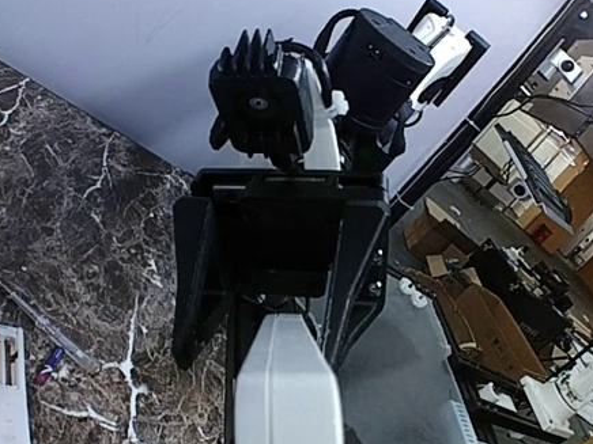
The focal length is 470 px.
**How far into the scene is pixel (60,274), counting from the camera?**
43.8 cm.

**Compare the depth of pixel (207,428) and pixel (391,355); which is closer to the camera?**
Pixel (207,428).

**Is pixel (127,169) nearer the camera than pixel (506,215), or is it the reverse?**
Pixel (127,169).

